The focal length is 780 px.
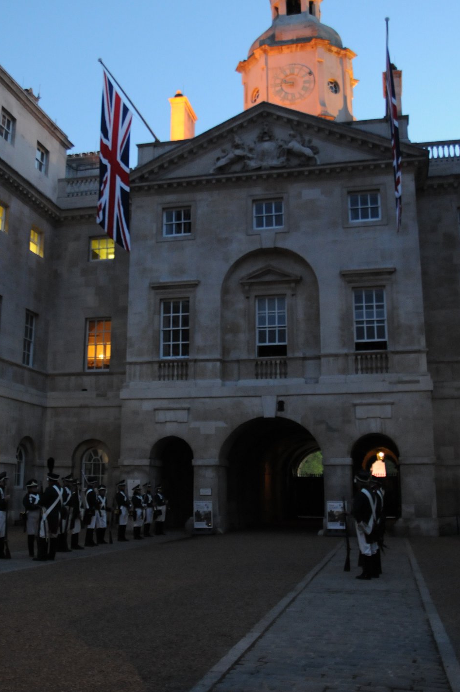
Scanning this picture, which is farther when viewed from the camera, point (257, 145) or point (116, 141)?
point (257, 145)

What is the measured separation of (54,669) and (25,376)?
26386mm

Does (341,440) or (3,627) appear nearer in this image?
(3,627)

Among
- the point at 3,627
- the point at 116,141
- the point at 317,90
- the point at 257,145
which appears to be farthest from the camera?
the point at 317,90

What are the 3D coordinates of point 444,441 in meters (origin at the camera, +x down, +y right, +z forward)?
(3.72, 8.36, 30.94)

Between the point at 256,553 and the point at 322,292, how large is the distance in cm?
1218

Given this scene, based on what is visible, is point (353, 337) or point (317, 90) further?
point (317, 90)

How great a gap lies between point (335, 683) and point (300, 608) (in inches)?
163

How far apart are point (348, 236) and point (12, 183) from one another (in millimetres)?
13898

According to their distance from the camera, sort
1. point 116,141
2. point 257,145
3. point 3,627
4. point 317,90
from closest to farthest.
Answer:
1. point 3,627
2. point 116,141
3. point 257,145
4. point 317,90

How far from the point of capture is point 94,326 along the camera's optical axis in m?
35.4

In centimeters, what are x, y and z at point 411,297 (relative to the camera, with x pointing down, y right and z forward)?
(-179, 670, 2918)

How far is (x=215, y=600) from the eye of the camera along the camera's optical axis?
40.5ft

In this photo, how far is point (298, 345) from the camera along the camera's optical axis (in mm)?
30112

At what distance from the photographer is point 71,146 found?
39.3 m

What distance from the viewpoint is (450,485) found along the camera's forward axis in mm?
30609

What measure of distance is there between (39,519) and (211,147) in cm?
1897

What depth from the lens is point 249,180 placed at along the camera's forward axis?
104 ft

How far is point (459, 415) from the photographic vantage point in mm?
30974

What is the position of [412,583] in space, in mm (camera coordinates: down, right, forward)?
(4360, 3345, 14604)

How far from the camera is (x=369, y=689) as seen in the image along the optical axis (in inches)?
279

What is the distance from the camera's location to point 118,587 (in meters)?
13.6

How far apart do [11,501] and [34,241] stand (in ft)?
37.7
